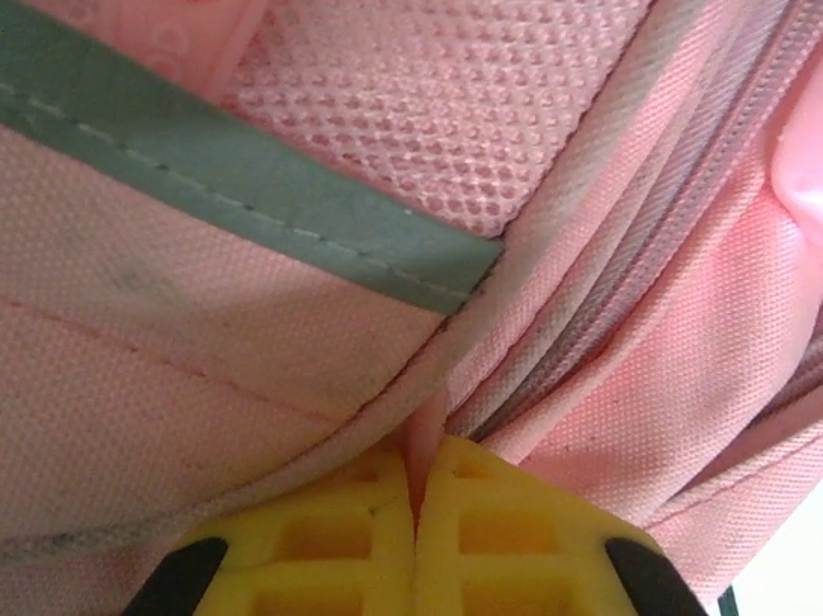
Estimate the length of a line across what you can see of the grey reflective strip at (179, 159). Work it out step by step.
Physical span ≈ 1.0 cm
Edges: (160, 199), (207, 105)
Span in pixels = √((207 - 160)² + (199 - 105)²) = 105 px
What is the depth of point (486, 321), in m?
0.073
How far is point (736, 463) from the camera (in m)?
0.101
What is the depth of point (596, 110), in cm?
6.6
